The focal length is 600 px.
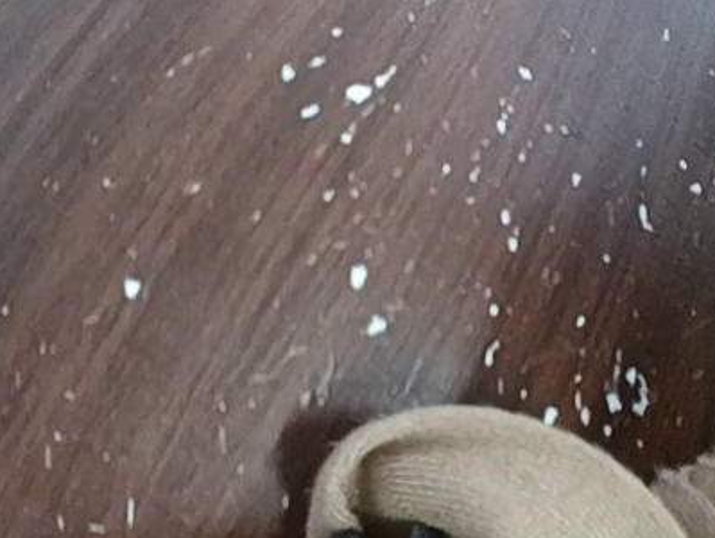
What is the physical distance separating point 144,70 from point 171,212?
0.032m

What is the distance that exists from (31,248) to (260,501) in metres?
0.060

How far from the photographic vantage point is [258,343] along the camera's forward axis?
10.5cm

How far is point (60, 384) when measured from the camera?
0.309ft

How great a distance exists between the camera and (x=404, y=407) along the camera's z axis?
0.357 feet

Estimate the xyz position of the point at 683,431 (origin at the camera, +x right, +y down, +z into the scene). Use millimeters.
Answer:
(76, 39, 123)

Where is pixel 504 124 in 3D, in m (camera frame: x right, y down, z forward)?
(0.033, -0.033, 0.132)

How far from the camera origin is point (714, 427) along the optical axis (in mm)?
126

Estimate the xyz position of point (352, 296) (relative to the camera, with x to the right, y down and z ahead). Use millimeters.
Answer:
(-1, 5, 112)

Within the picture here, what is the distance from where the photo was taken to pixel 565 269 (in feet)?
0.413

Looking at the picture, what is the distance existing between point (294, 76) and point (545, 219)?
63 millimetres

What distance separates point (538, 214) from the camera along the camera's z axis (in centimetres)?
12.8

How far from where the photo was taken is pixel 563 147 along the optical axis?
0.443 ft

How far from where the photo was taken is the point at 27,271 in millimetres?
97

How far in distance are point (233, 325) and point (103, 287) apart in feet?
0.080

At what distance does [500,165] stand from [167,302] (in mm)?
76

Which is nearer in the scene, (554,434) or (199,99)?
(554,434)

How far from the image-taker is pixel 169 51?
11.6cm

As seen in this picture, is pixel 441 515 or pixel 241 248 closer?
pixel 441 515

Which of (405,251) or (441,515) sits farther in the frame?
(405,251)

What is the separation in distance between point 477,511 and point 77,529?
66mm
